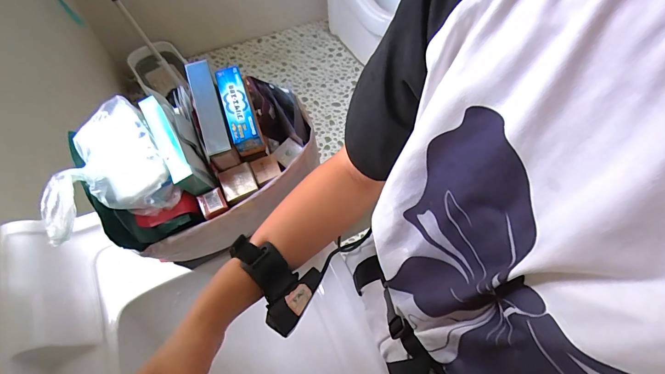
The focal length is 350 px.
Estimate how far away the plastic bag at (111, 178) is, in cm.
38.7
